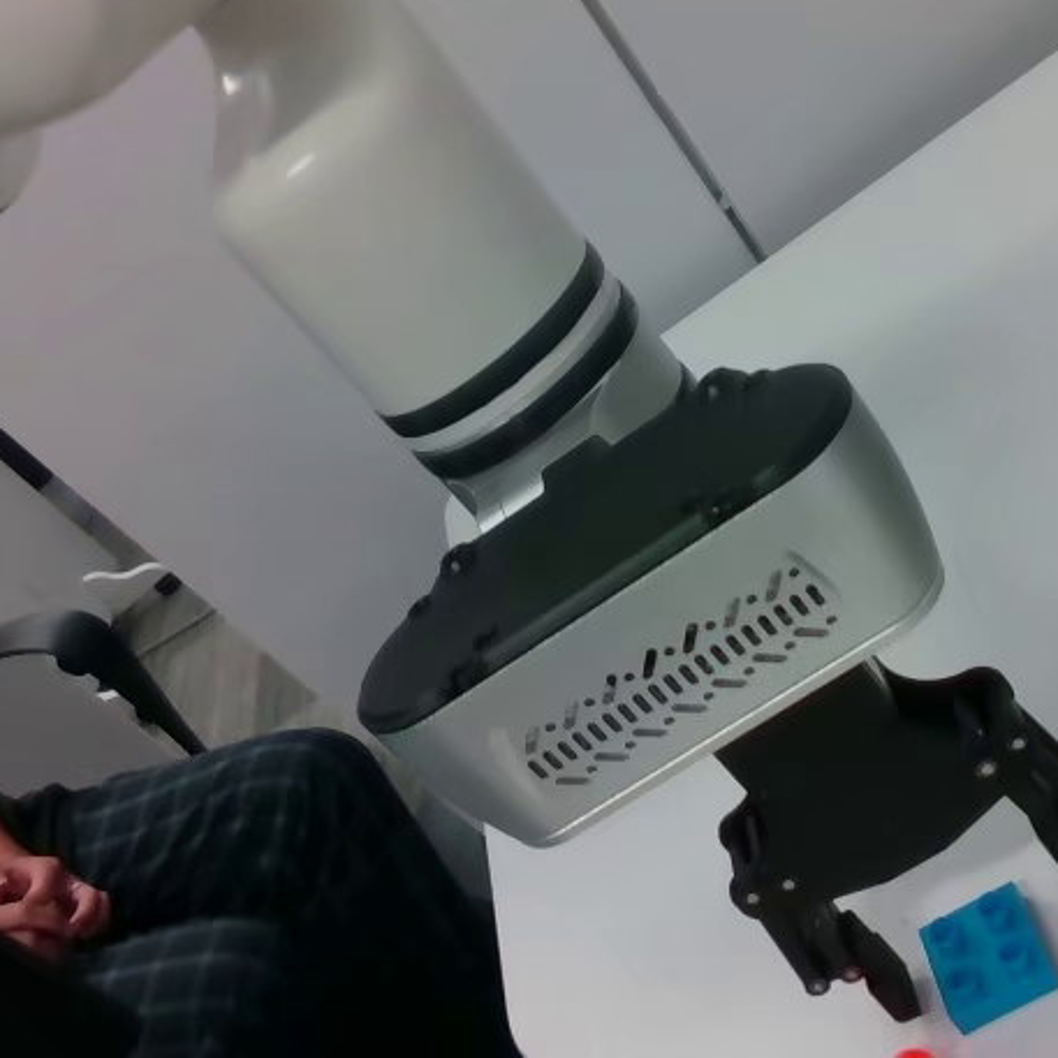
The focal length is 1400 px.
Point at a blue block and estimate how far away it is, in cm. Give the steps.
Location: (994, 966)
Opposite edges: (962, 908), (1013, 1010)
Span in the image = sqrt((1013 - 962)^2 + (1010 - 908)^2) = 114 px
True span: about 3.1 cm
Depth = focal length * true span / span in the image = 1400 * 3.1 / 114 = 38.1 cm
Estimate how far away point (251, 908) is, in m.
1.272
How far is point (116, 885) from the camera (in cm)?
132.8
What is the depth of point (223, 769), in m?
1.296
